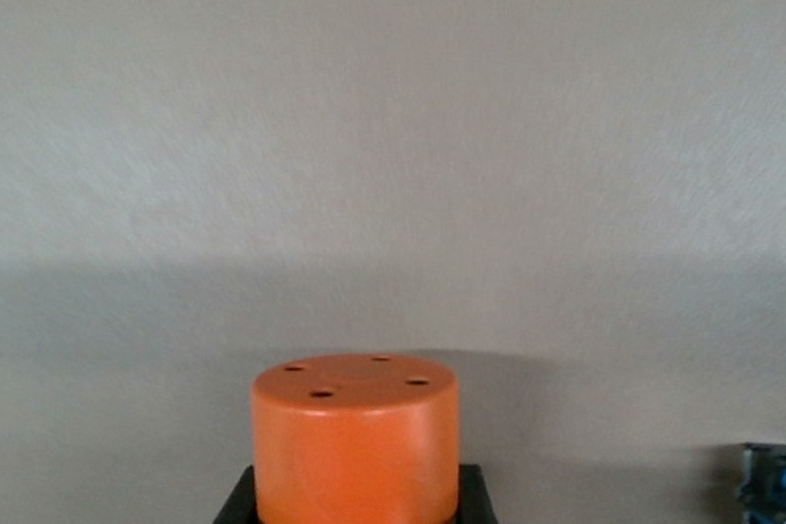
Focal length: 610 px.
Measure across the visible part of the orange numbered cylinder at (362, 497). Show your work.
True size ~ 4.1 cm
Opposite edges: (258, 497), (456, 497)
Apparent size = 456 - 258 = 198 px
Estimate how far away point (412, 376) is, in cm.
13.9
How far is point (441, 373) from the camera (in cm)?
14.1
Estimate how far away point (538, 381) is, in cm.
17.4
